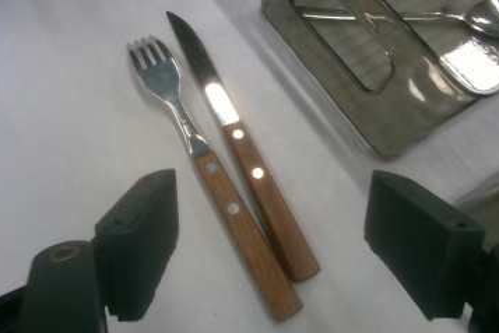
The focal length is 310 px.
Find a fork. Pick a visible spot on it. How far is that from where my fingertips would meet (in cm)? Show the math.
Where the fingertips would meet: pixel (268, 185), depth ~ 11.2 cm
Fork: pixel (154, 65), depth ~ 18.9 cm
Ahead = object depth - fingertip depth = 18.9 - 11.2 = 7.7 cm
Right of the fingertips ~ -6.5 cm
Down from the fingertips ~ -7.1 cm
Total distance = sqrt(ahead**2 + right**2 + down**2) = sqrt(7.7**2 + (-6.5)**2 + (-7.1)**2) = 12.3 cm
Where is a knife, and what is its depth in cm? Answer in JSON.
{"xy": [295, 253], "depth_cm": 15.9}
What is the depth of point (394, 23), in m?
0.132
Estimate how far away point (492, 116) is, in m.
0.209
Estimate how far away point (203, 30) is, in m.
0.220
